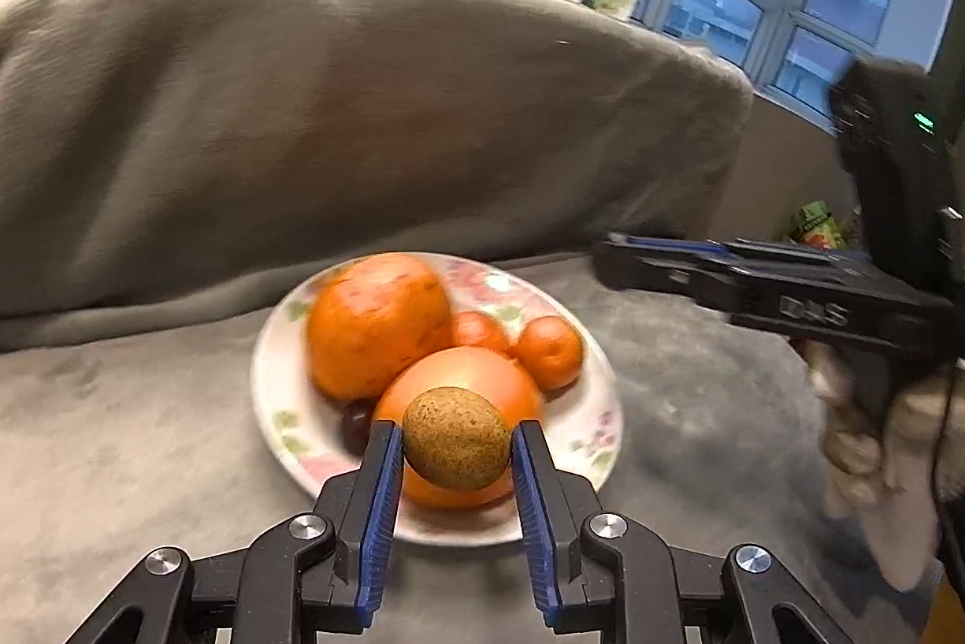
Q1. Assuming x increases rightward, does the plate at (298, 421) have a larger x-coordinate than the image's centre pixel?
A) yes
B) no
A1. B)

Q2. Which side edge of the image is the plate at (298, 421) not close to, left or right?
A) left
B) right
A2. B)

